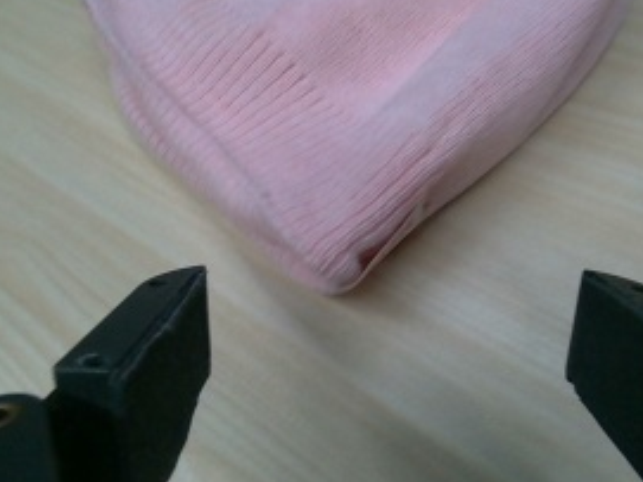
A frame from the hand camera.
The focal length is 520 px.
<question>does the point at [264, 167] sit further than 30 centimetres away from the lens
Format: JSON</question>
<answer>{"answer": false}</answer>
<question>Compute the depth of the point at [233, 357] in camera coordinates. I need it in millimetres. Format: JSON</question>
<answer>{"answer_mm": 150}</answer>
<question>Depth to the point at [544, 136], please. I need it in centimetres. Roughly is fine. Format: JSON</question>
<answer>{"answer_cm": 17}</answer>
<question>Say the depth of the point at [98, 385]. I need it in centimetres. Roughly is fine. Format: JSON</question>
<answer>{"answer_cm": 6}</answer>
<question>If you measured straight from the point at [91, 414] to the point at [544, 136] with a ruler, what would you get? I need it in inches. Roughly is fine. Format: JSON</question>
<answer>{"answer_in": 6}</answer>
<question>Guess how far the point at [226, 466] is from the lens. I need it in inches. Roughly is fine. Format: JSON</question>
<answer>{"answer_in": 5}</answer>
